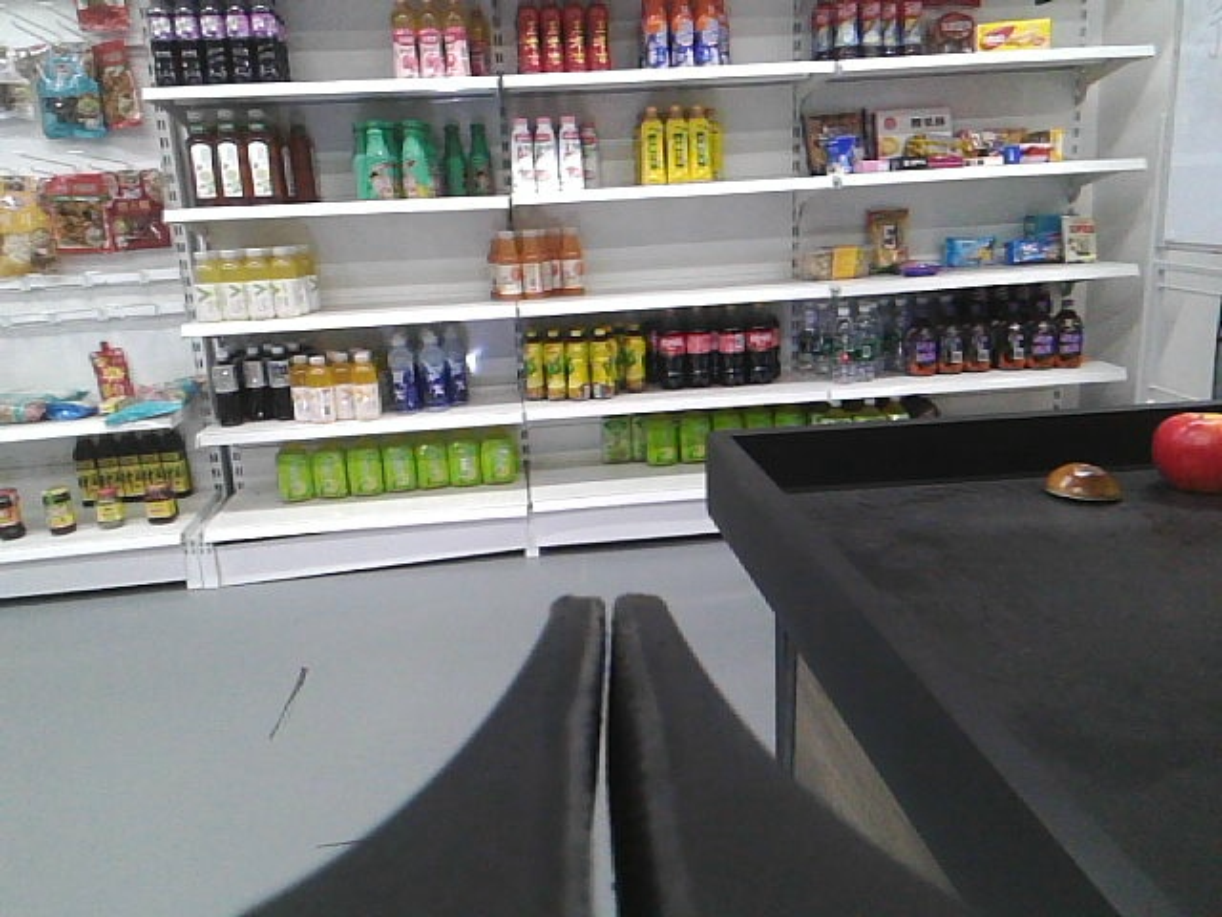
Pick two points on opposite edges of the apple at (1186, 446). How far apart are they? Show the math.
Physical size ≈ 8.7 cm
Edges: (1186, 411), (1186, 491)
Apparent size = 491 - 411 = 80 px
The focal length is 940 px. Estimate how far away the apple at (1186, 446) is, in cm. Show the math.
Distance from the camera = focal length × physical size / apparent size = 940 × 8.7 / 80 = 102.2 cm
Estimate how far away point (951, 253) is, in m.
2.88
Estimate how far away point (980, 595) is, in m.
0.80
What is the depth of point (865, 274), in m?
2.83
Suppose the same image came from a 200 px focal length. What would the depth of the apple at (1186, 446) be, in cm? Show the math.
Distance from the camera = focal length × physical size / apparent size = 200 × 8.7 / 80 = 21.7 cm
